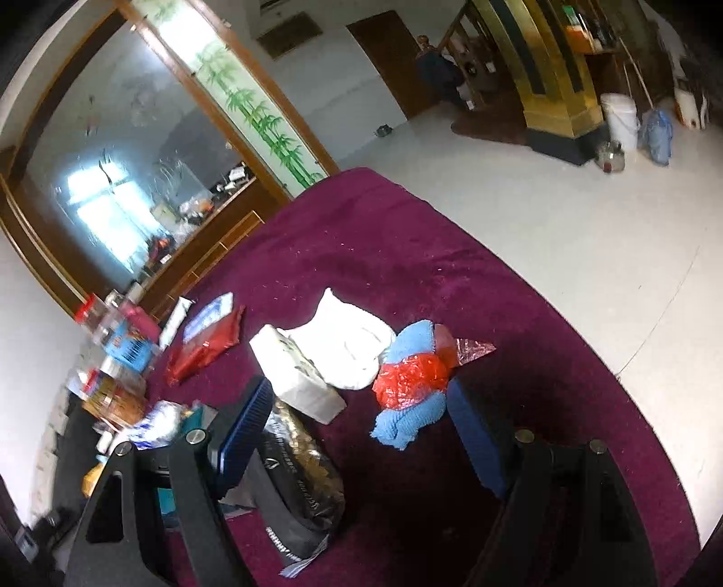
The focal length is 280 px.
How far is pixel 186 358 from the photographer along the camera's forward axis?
1.133 feet

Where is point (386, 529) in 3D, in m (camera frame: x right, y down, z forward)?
(0.014, 0.121, 0.112)

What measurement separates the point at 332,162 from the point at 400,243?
100.5cm

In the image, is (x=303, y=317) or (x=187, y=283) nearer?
(x=303, y=317)

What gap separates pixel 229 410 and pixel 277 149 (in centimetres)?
129.7

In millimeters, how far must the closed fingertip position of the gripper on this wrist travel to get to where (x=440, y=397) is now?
42

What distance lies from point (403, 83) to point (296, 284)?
4657 mm

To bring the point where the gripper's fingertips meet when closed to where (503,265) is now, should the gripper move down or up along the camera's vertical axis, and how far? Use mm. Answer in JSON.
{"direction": "up", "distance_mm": 65}

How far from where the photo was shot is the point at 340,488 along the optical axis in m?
0.139

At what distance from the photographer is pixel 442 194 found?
5.753 feet

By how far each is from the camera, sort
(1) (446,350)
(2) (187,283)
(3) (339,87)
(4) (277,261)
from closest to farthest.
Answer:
(1) (446,350) → (4) (277,261) → (2) (187,283) → (3) (339,87)

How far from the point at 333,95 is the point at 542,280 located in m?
3.953

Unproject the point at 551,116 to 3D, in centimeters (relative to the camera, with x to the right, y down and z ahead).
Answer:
(120.6, -118.2, 113.4)

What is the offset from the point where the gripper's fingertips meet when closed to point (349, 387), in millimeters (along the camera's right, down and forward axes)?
(-8, 18, 47)

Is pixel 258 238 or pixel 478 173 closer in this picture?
pixel 258 238

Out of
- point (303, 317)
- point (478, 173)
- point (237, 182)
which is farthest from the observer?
point (478, 173)

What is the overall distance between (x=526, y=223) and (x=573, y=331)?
4.384 feet

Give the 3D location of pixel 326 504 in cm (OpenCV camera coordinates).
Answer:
(-1.9, 10.7, 11.9)

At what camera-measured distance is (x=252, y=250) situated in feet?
1.844

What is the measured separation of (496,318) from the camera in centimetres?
16.0

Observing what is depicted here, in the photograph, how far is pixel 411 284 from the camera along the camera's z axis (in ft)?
0.724

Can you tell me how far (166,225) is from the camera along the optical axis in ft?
3.698

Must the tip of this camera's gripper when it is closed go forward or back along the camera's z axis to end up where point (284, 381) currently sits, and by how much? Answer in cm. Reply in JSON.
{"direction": "forward", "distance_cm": 2.7}

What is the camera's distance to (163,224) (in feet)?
3.673

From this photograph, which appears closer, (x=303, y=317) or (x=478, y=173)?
(x=303, y=317)

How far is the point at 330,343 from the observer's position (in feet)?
0.644

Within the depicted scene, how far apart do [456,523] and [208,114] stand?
4.280 ft
